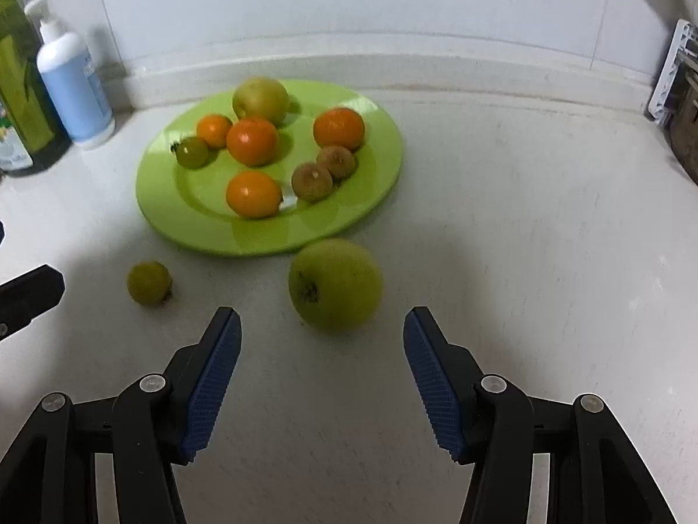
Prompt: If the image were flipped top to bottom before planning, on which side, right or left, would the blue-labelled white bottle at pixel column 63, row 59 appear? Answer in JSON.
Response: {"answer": "left"}

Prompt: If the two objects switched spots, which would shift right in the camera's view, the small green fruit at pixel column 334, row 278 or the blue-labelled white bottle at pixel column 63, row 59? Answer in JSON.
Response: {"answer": "the blue-labelled white bottle"}

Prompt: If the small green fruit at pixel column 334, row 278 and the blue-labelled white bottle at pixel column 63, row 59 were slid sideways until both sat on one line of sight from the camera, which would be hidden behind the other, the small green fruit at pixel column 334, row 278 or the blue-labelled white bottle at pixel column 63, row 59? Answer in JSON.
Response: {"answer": "the blue-labelled white bottle"}

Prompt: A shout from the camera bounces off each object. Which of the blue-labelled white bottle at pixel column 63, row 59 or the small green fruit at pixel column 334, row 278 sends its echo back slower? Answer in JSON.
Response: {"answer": "the blue-labelled white bottle"}

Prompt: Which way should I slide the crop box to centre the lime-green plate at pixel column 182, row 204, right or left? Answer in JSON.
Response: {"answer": "left"}

